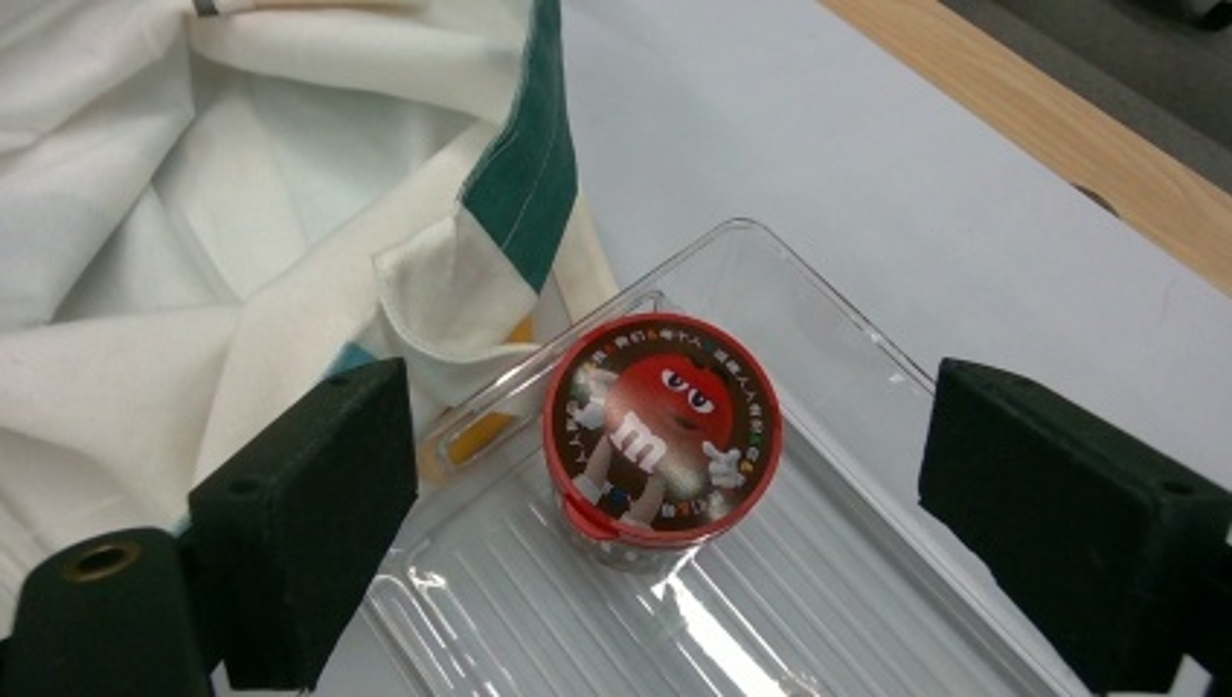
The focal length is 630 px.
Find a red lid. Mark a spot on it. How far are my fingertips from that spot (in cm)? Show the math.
Where the fingertips would meet: pixel (664, 384), depth ≈ 11.2 cm
Red lid: pixel (661, 410), depth ≈ 16.6 cm
Ahead = object depth - fingertip depth = 16.6 - 11.2 = 5.4 cm
Right of the fingertips ≈ 0.3 cm
Down from the fingertips ≈ 1.0 cm
Distance = sqrt(ahead^2 + right^2 + down^2) = sqrt(5.4^2 + 0.3^2 + 1.0^2) = 5.5 cm
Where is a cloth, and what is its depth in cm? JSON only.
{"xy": [289, 178], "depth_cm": 29.0}
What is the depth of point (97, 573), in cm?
5.9
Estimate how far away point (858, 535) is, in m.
0.234
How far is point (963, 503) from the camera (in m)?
0.089
